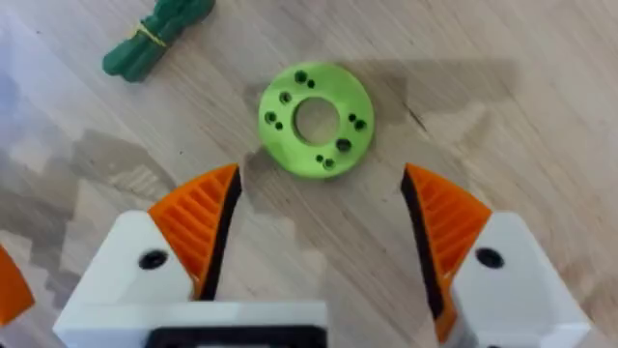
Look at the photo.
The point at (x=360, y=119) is 1.9 centimetres above the table.
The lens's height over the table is 29.0 centimetres.
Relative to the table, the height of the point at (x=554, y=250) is 0.0 centimetres.
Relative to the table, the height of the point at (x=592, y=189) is 0.0 centimetres.
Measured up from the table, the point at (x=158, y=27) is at 1.9 centimetres.
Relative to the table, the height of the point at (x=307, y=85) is 1.7 centimetres.
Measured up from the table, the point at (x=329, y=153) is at 2.0 centimetres.
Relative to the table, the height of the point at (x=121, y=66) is 2.6 centimetres.
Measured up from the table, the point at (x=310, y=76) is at 2.0 centimetres.
